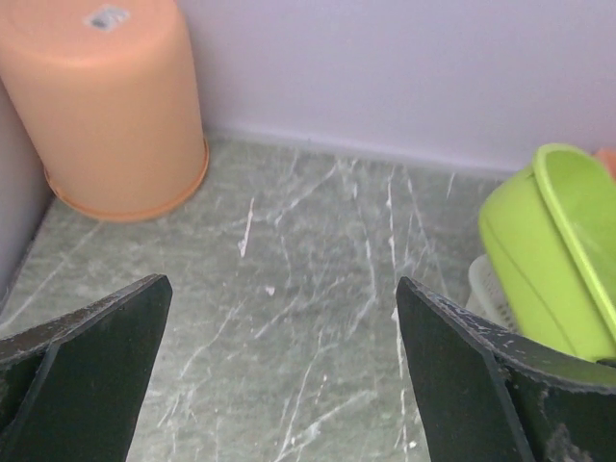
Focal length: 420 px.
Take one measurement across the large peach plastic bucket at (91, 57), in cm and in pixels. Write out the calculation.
True span ≈ 20.7 cm
Opposite edges: (20, 117), (196, 88)
Span in pixels = sqrt((196 - 20)^2 + (117 - 88)^2) = 178 px
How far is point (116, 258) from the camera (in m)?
0.566
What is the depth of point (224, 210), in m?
0.631
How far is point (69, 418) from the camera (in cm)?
8.5
